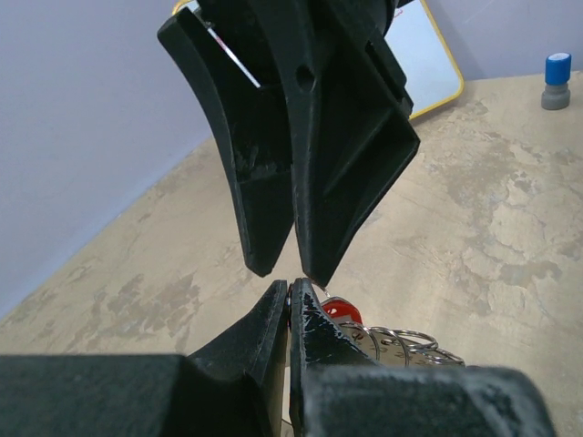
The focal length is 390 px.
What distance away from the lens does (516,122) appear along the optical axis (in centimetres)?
49.7

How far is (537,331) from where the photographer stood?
284 millimetres

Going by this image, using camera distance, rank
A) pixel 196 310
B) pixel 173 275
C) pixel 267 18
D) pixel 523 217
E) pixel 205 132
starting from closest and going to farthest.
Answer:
pixel 267 18 < pixel 523 217 < pixel 196 310 < pixel 173 275 < pixel 205 132

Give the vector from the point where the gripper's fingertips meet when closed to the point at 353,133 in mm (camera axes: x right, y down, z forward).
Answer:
(26, -62, 16)

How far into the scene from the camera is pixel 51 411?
3.1 cm

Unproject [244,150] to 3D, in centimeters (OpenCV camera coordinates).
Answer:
(-2.1, -3.1, 18.0)

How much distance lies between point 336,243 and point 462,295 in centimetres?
22.0

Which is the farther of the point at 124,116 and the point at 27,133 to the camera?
the point at 124,116

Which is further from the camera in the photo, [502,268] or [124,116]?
[124,116]

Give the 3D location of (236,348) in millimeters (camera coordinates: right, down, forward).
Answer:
(-11, 27, 81)

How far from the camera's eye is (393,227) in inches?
16.82

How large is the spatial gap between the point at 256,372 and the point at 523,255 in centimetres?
35.0

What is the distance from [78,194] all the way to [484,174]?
0.625 metres

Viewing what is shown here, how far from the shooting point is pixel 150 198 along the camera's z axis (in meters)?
0.695

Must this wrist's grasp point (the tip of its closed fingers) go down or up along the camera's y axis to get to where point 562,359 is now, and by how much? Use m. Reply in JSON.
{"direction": "down", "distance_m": 0.073}

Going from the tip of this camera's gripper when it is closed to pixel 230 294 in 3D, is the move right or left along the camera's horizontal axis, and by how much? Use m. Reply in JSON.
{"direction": "left", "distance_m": 0.068}

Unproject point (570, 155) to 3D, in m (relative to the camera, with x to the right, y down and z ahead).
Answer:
(0.309, -0.070, 0.414)

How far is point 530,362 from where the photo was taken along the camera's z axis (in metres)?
0.269

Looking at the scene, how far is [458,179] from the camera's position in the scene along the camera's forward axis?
450 mm

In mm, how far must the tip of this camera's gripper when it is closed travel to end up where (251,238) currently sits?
42

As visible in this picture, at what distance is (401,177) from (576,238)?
0.208m

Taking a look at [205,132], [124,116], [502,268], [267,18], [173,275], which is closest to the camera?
[267,18]

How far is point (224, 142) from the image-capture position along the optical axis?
0.180 m

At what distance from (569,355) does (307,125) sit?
10.30 inches

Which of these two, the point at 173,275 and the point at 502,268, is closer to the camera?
the point at 502,268

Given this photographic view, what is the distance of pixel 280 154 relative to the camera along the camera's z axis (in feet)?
0.634

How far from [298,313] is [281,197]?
0.097 m
